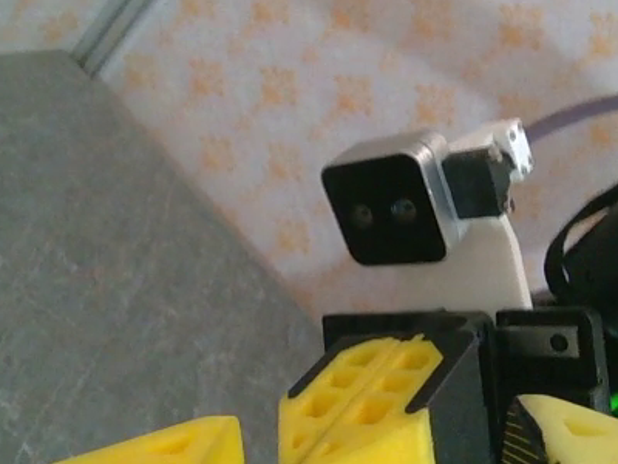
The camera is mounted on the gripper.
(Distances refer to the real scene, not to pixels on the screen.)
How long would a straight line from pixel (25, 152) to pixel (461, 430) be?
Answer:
Looks like 562 mm.
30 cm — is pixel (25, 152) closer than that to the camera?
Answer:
No.
